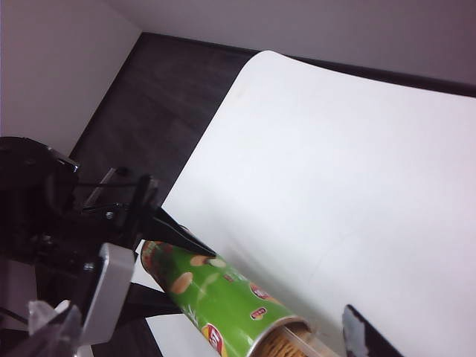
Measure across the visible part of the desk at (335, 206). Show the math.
Actual span ≈ 29.4 cm
Opposite edges: (310, 320), (365, 80)
Span in pixels = √((365 − 310)² + (320 − 80)²) = 246 px
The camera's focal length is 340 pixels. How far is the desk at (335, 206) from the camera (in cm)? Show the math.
Depth = focal length × actual span / span in pixels = 340 × 29.4 / 246 = 40.6 cm
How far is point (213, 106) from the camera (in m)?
2.047
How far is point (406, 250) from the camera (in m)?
0.316
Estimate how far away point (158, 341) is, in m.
0.481
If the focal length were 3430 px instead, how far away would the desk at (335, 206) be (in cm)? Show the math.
Depth = focal length × actual span / span in pixels = 3430 × 29.4 / 246 = 409.9 cm
